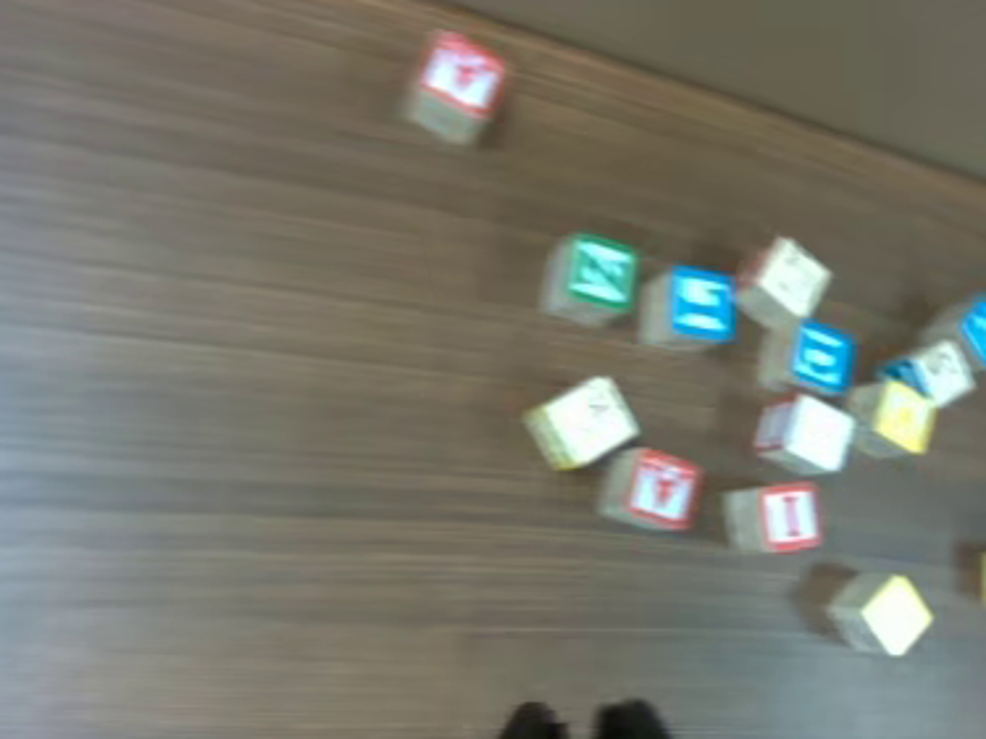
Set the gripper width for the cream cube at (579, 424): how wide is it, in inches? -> That'd be about 1.2in.
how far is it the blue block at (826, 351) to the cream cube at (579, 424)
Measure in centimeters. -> Approximately 13.3cm.
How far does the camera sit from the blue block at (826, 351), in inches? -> Around 16.2in.
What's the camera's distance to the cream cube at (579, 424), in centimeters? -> Roughly 36.5cm from the viewpoint.
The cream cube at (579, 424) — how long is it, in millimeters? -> Maybe 44mm.
